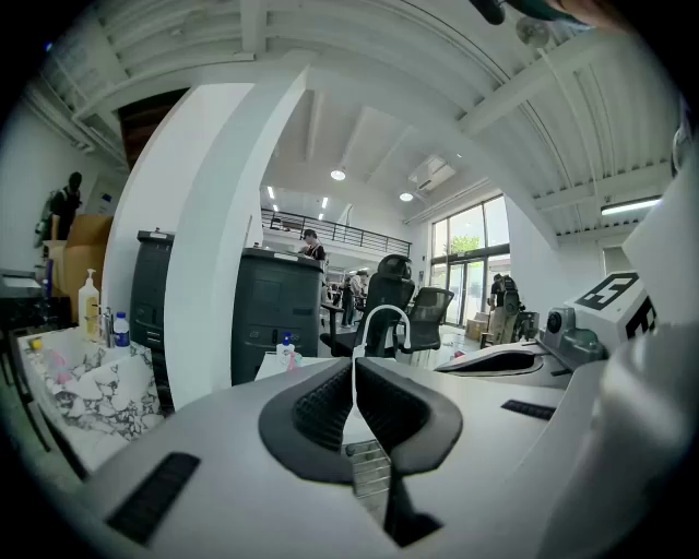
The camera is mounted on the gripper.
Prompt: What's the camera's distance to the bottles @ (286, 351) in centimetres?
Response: About 63.6 cm.

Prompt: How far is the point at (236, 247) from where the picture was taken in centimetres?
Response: About 61.4 cm.

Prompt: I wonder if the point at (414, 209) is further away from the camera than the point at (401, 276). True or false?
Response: True.

